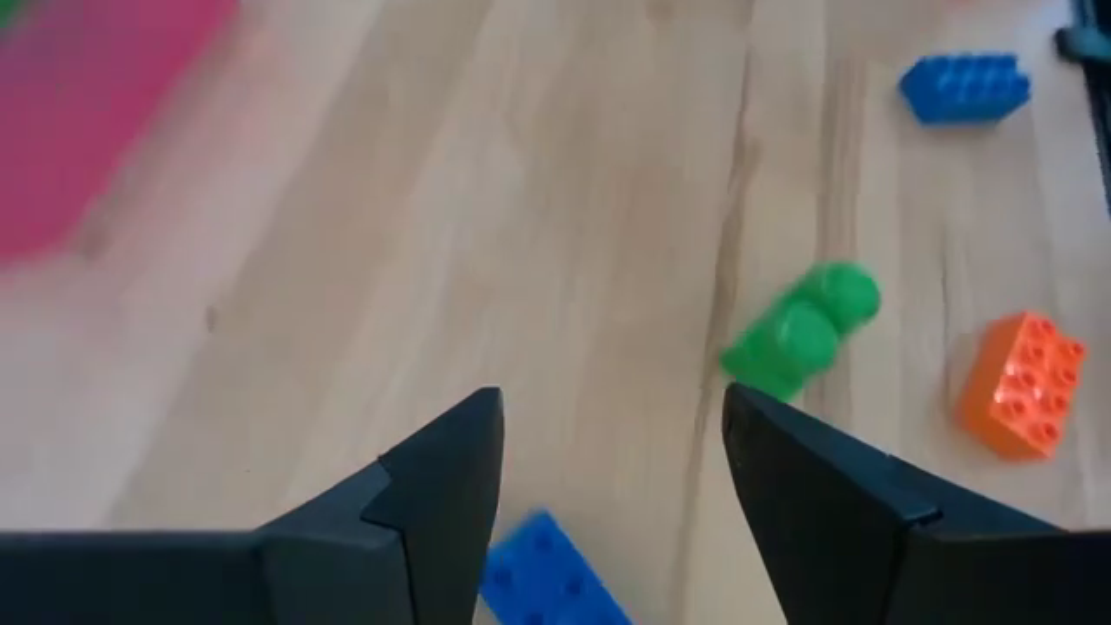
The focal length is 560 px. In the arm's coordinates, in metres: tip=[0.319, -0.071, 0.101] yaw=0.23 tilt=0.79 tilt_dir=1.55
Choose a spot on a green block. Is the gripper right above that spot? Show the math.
Green block: pixel (802, 325)
Spot straight below the gripper: (519, 486)
Error right in the image ≈ 0.102 m
Error up in the image ≈ 0.056 m
Image right, in the arm's axes = (cos(yaw), sin(yaw)) = (cos(0.23), sin(0.23)) = (0.974, 0.228)
Image up, in the arm's axes = (-sin(yaw), cos(yaw)) = (-0.228, 0.974)
Move = error right × image right + error up × image up = 0.102 × (0.974, 0.228) + 0.056 × (-0.228, 0.974) = (0.087, 0.078) m
Target = tip + move = (0.319, -0.071) + (0.087, 0.078) = (0.406, 0.007) m
Distance to move = √(0.087² + 0.078²) = 0.117 m
Lined up (within 0.02 m)? 0.117 ≥ 0.02, so no
